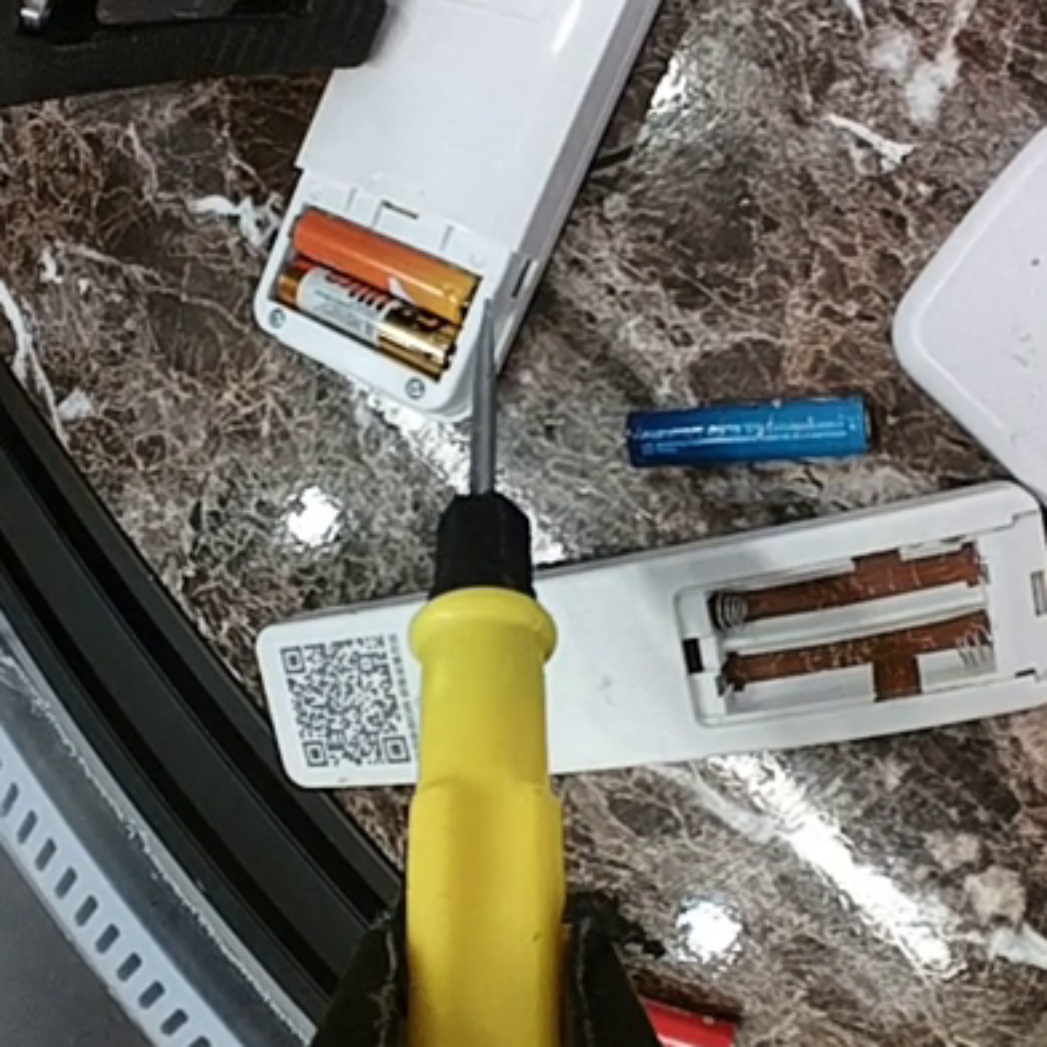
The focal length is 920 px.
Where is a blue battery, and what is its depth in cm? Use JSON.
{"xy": [813, 426], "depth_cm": 14.4}
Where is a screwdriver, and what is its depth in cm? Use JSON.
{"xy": [487, 880], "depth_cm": 8.7}
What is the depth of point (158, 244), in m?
0.213
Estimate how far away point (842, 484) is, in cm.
15.2
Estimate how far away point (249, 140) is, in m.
0.199
